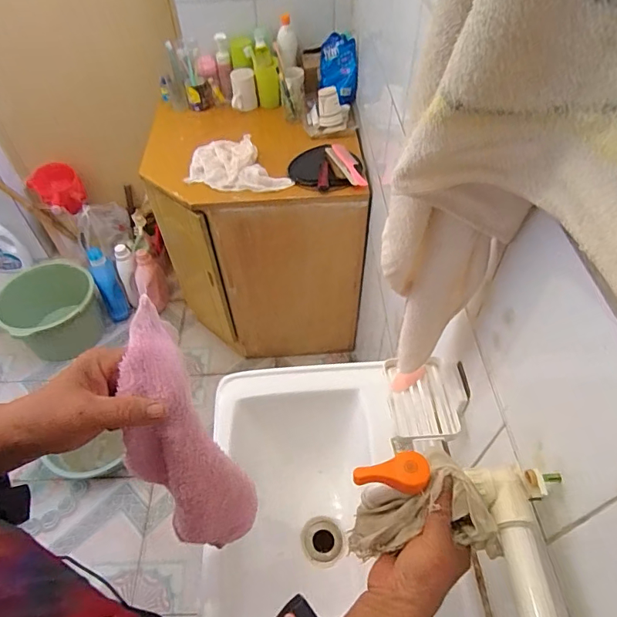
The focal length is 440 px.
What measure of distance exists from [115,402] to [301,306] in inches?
48.28

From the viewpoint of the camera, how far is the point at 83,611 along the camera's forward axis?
0.28m

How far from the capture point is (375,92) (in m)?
1.36

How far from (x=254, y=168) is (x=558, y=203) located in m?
0.99

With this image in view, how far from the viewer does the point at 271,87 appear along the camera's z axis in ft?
4.78

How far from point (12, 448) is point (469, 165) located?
1.266 ft

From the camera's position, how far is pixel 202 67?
1.45 m

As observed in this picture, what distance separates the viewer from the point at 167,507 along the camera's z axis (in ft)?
4.33

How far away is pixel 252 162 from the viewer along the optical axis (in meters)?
1.29

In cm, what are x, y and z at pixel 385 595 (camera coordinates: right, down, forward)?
(6.1, 22.9, 33.8)

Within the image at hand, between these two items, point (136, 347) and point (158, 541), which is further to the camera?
point (158, 541)

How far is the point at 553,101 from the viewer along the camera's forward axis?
0.944 feet

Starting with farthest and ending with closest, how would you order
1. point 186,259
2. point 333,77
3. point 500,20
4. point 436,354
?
point 186,259, point 333,77, point 436,354, point 500,20

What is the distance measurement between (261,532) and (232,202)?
2.781 feet

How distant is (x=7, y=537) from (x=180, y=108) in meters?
1.55

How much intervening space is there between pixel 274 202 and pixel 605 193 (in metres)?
0.99

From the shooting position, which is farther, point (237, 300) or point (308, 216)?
point (237, 300)

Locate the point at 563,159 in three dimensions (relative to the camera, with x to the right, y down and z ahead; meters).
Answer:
(0.167, -0.097, 0.309)

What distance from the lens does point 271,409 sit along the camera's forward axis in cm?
72.4

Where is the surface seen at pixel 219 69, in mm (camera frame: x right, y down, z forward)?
(-283, -741, 1449)

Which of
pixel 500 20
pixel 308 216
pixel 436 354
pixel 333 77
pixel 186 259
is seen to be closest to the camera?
pixel 500 20

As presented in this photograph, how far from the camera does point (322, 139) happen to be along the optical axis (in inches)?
54.86

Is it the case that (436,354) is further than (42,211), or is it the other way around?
(42,211)
